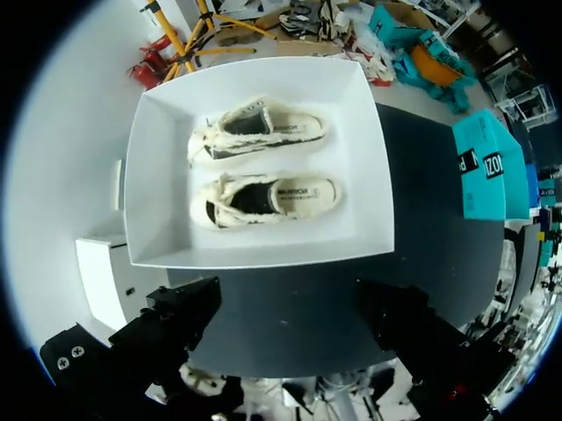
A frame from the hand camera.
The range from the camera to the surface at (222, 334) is 34.6 cm.
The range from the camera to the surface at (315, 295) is 34.6 cm.
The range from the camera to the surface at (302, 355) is 34.8 cm.
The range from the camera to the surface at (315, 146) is 33.5 cm.
